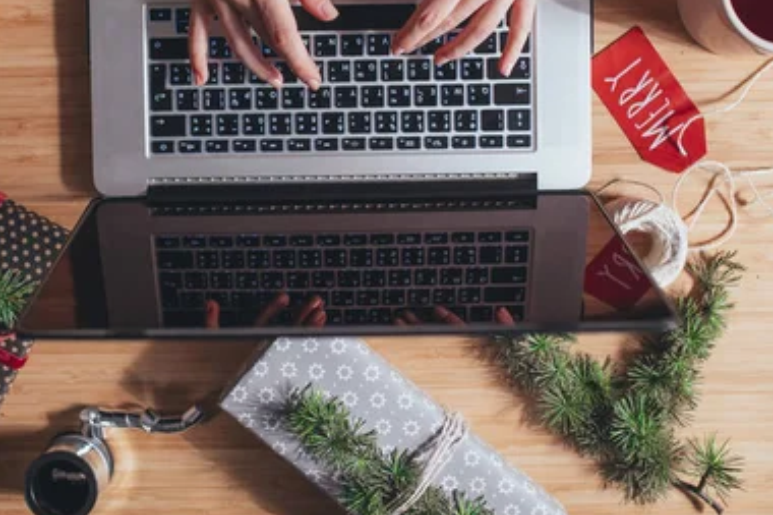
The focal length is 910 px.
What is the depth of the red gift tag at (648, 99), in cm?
92.0
